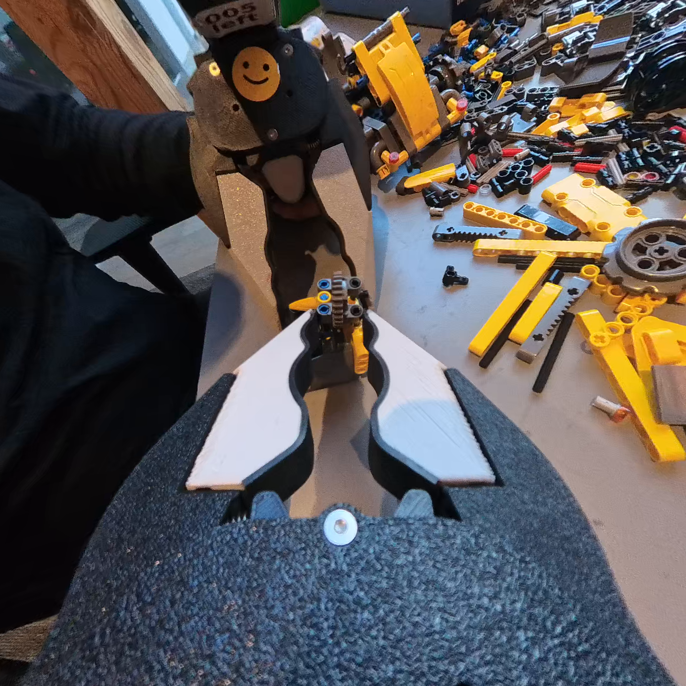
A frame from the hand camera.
- far object the assembly located at (x=339, y=297) vs the spot at pixel (x=36, y=55): The spot at pixel (x=36, y=55).
